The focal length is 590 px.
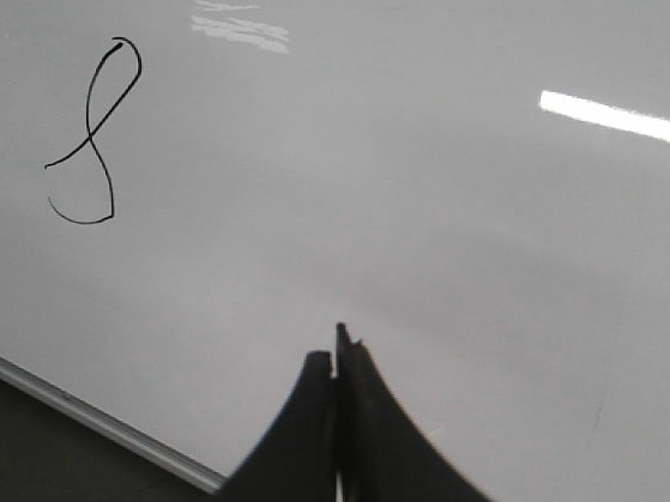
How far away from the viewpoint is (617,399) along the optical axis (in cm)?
32.3

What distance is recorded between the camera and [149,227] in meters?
0.423

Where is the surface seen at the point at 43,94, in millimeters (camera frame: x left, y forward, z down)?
(216, 437, -117)

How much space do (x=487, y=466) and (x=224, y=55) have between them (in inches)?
11.86

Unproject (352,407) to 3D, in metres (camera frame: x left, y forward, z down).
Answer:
(-0.003, 0.090, 0.024)

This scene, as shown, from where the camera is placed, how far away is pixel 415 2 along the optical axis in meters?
0.325

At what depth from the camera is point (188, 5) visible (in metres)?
0.378

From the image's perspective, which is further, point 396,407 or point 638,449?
point 638,449

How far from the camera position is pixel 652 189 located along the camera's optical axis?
0.978ft

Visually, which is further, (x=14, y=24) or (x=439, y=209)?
(x=14, y=24)

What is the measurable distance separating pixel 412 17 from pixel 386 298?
164 mm

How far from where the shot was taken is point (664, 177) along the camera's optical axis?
0.295 metres

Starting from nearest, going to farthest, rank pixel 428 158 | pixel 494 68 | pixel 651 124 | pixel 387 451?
pixel 387 451 < pixel 651 124 < pixel 494 68 < pixel 428 158

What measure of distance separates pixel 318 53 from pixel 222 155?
93 mm

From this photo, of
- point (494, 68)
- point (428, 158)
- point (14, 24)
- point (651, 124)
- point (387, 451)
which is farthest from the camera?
point (14, 24)

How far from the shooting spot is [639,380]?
31.7 cm

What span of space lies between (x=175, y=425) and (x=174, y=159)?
19.9cm

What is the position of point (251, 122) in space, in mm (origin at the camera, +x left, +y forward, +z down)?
(54, 378, -83)

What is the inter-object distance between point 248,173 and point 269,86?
0.057 metres

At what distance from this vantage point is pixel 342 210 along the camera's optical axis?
0.364 m

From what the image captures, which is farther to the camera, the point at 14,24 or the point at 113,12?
the point at 14,24

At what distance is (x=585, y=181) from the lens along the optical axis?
12.17 inches

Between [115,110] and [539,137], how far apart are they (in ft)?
0.937
